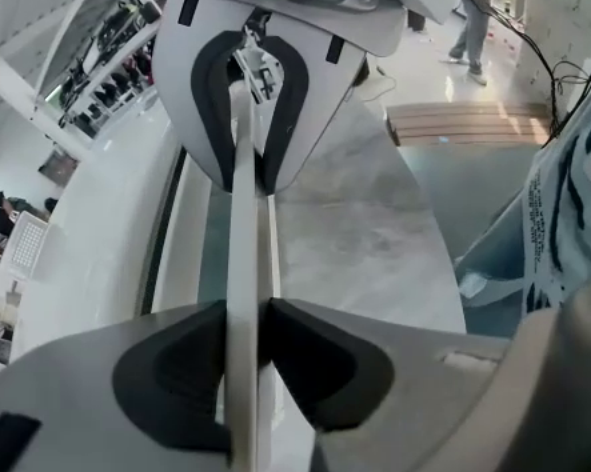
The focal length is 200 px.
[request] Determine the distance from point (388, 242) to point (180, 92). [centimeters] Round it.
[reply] around 32 cm
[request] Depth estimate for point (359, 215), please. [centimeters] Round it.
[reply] around 34 cm
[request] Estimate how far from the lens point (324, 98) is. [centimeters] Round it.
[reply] around 9 cm
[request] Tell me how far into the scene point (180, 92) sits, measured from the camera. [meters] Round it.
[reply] around 0.08 m
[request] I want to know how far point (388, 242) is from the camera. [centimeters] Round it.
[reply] around 32 cm
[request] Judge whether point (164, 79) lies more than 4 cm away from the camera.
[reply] yes
